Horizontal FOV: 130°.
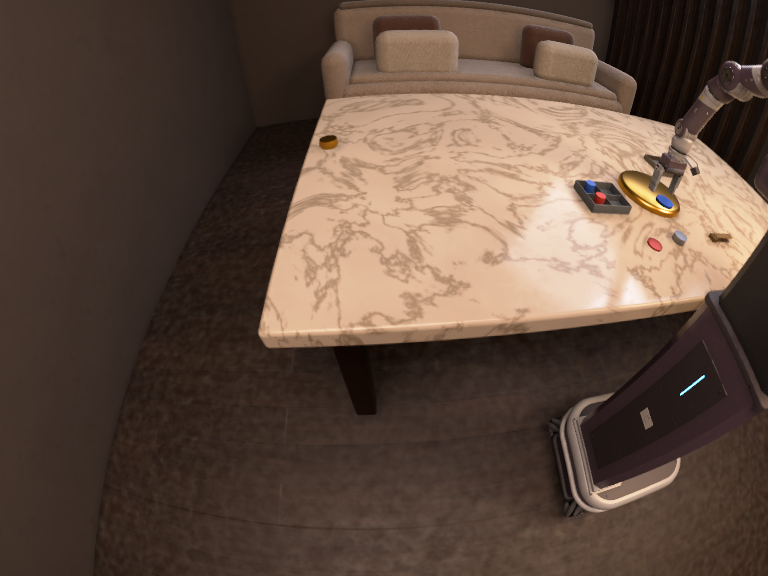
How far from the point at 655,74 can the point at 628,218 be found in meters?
2.622

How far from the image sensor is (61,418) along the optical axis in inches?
33.17

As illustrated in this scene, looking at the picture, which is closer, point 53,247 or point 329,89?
point 53,247

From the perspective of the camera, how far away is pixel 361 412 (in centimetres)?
120.6

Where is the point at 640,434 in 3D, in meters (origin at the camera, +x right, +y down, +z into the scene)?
(0.612, 0.350, 0.589)

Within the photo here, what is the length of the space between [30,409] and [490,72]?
3330mm

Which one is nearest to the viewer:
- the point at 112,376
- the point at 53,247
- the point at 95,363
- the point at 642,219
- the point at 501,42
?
the point at 642,219

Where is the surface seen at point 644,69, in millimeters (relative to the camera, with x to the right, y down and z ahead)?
(2408, -2020, 1986)

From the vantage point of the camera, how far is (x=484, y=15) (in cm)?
220.2

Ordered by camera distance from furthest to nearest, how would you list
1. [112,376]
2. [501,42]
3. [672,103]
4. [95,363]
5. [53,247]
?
1. [501,42]
2. [672,103]
3. [112,376]
4. [95,363]
5. [53,247]

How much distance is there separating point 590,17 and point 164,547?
5050mm

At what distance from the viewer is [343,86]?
2121mm

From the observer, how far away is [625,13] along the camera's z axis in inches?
75.41

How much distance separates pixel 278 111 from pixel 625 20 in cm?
370.4

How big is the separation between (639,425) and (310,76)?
360.3 cm

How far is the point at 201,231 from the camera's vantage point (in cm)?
206.0

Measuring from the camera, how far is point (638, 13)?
1687 mm

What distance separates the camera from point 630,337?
1363 millimetres

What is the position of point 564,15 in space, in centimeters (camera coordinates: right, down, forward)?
(182.2, -275.1, 227.0)

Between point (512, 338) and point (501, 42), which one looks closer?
point (512, 338)

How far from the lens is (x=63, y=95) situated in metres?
0.805

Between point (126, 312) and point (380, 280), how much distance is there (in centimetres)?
148.5
